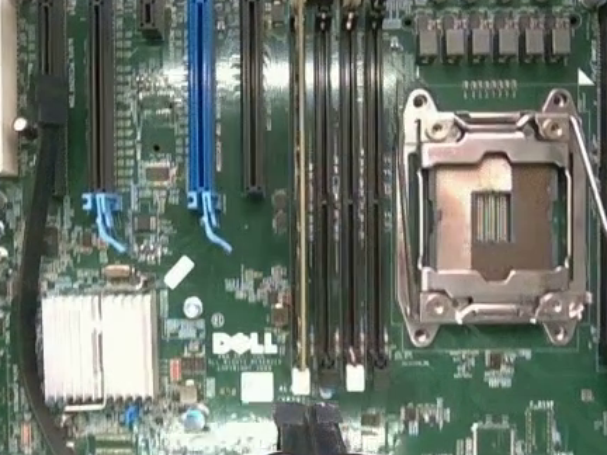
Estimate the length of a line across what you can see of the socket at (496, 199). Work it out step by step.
True size ~ 8.4 cm
Edges: (496, 111), (496, 323)
Size in pixels = 323 - 111 = 212 px
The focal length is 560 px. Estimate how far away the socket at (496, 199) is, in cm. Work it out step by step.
Distance from the camera = focal length * true size / size in pixels = 560 * 8.4 / 212 = 22.2 cm
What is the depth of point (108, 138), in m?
0.22
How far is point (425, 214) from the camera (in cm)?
22.1
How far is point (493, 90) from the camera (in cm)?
22.1
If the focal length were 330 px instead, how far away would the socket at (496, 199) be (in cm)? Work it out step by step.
Distance from the camera = focal length * true size / size in pixels = 330 * 8.4 / 212 = 13.1 cm
